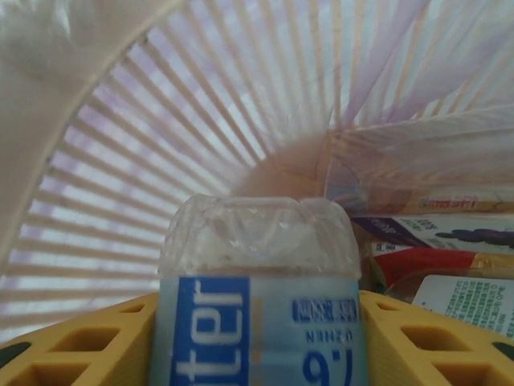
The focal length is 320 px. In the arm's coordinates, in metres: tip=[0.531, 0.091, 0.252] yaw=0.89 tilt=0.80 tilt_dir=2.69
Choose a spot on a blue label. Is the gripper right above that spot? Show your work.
Blue label: pixel (211, 341)
Going straight down, the gripper lands at: (259, 307)
Gap right in the image: about -0.002 m
Gap up in the image: about -0.005 m
Image right, in the arm's axes = (cos(yaw), sin(yaw)) = (cos(0.89), sin(0.89)) = (0.629, 0.777)
Image up, in the arm's axes = (-sin(yaw), cos(yaw)) = (-0.777, 0.629)
Move = gap right * image right + gap up * image up = -0.002 * (0.629, 0.777) + (-0.005) * (-0.777, 0.629) = (0.003, -0.005) m
New position = tip + move = (0.531, 0.091) + (0.003, -0.005) = (0.534, 0.086) m
Length of the move = sqrt(0.003^2 + (-0.005)^2) = 0.006 m
Lined up (within 0.02 m)? 0.006 < 0.02, so yes
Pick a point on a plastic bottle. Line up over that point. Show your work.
Plastic bottle: pixel (258, 309)
Going straight down, the gripper lands at: (259, 307)
Gap right in the image: about 0.007 m
Gap up in the image: about 0.001 m
Image right, in the arm's axes = (cos(yaw), sin(yaw)) = (cos(0.89), sin(0.89)) = (0.629, 0.777)
Image up, in the arm's axes = (-sin(yaw), cos(yaw)) = (-0.777, 0.629)
Move = gap right * image right + gap up * image up = 0.007 * (0.629, 0.777) + 0.001 * (-0.777, 0.629) = (0.004, 0.006) m
New position = tip + move = (0.531, 0.091) + (0.004, 0.006) = (0.535, 0.097) m
Length of the move = sqrt(0.004^2 + 0.006^2) = 0.007 m
Lined up before moving (within 0.02 m)? 0.007 < 0.02, so yes
